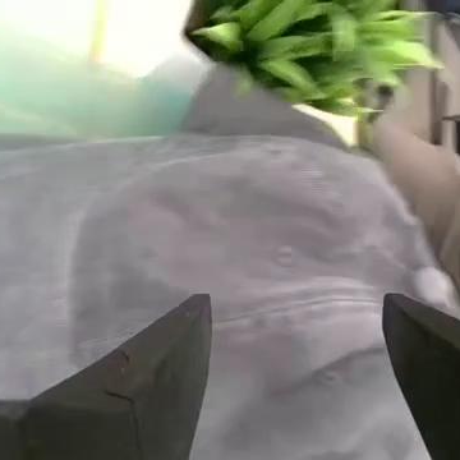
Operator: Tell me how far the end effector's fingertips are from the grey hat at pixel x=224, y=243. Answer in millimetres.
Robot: ~52 millimeters
